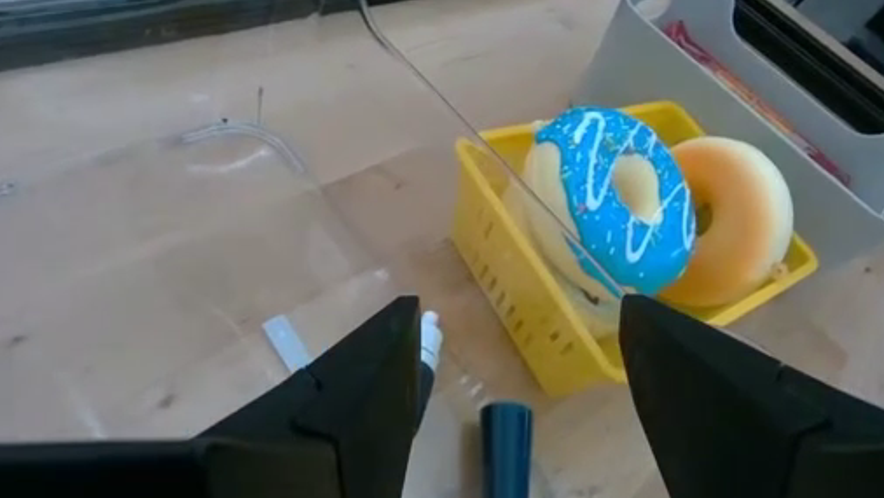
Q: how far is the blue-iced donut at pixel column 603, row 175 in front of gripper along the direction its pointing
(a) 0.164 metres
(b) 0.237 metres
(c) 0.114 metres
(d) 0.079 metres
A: (c)
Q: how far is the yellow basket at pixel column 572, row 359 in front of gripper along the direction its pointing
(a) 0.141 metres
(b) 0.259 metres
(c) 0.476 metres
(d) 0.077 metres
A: (d)
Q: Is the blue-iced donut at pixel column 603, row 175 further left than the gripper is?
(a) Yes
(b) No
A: (b)
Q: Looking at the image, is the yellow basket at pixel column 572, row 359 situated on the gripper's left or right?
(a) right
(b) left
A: (a)
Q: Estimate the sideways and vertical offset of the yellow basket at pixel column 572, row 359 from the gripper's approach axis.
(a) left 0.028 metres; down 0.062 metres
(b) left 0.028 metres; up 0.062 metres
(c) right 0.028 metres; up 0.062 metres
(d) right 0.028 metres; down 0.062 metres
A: (d)
